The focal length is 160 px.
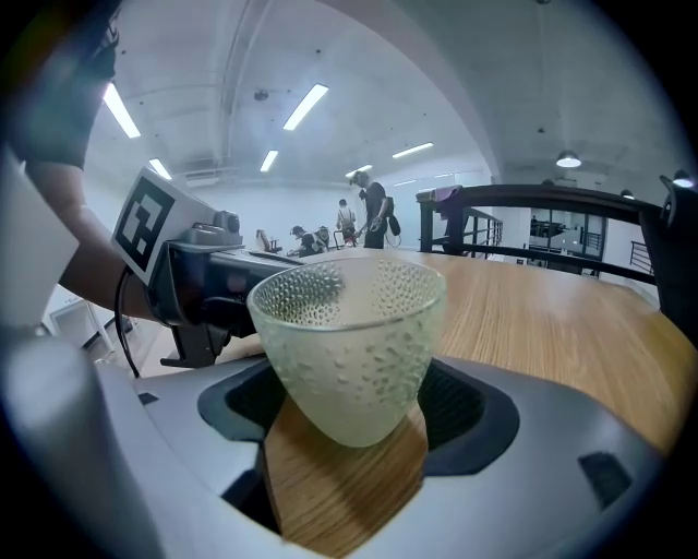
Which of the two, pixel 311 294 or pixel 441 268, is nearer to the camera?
pixel 311 294

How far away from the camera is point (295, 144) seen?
382.4cm

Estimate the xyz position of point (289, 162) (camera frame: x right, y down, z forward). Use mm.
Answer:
(-1977, -3757, 4648)

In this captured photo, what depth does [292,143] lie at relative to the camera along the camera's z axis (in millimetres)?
3760

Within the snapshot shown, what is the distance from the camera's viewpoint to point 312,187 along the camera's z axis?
222.01 inches

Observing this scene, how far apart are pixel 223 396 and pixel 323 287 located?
0.257 feet

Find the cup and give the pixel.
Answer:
(347, 351)

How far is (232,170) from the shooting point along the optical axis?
13.161 ft

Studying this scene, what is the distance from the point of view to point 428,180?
4297mm

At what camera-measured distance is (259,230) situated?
196.78 inches

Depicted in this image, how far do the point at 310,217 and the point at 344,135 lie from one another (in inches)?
118.55

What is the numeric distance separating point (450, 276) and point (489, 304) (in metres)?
0.139

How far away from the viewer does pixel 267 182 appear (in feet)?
15.766

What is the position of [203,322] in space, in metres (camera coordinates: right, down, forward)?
(-0.110, 0.036, 0.098)

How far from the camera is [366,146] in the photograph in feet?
14.630

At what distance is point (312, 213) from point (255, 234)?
2167 millimetres

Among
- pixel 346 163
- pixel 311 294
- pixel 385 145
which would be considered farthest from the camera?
pixel 346 163

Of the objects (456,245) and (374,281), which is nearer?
(374,281)
